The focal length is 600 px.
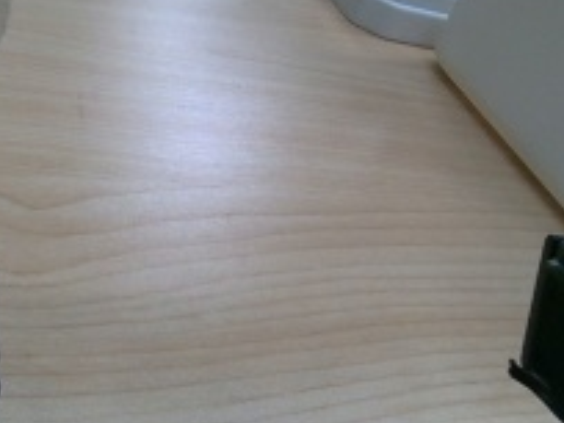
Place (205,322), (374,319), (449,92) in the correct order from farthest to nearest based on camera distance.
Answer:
(449,92) > (374,319) > (205,322)

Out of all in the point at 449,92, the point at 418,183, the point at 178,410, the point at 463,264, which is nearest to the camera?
the point at 178,410

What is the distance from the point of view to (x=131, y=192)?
0.681 feet

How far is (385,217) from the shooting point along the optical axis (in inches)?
9.62

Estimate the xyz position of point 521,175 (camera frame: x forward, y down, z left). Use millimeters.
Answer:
(308, -17, -113)

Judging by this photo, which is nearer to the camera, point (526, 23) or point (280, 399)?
point (280, 399)

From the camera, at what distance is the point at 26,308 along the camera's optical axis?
0.16 metres

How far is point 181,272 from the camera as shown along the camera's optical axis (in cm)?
18.6

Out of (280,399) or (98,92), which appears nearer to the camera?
(280,399)

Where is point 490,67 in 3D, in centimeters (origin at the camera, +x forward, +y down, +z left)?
(32.8, -7.2, -10.4)

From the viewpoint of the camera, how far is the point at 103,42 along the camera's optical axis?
283 mm

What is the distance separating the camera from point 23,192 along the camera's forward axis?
0.626 feet

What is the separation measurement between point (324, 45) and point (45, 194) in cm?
21.4

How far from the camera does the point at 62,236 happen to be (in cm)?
18.1

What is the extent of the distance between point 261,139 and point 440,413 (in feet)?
0.44

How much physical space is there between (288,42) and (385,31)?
7.4 cm

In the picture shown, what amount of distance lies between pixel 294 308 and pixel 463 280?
0.240ft

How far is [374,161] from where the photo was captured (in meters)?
0.28

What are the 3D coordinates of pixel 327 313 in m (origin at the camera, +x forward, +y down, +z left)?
(0.193, 0.033, -0.014)

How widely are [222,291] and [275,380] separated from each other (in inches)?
1.32

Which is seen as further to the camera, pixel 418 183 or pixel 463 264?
pixel 418 183

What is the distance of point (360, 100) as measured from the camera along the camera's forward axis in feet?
1.04

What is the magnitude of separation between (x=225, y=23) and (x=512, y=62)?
0.15m
